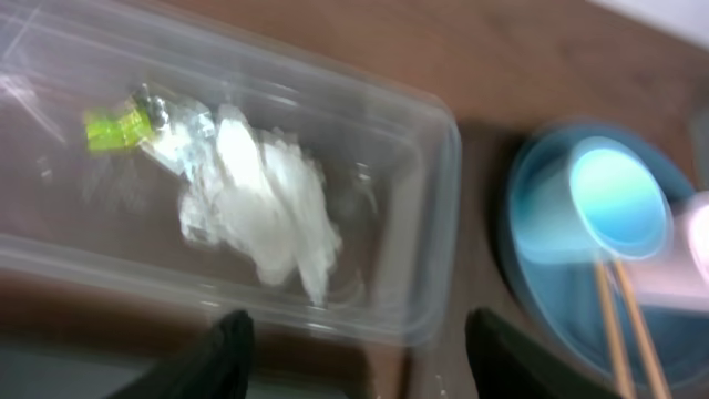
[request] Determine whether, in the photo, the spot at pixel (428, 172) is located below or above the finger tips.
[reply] above
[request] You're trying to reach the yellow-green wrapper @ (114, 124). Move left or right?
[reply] left
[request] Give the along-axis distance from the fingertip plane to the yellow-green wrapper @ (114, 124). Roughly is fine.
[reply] 0.15 m
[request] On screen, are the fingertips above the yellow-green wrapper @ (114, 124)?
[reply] no
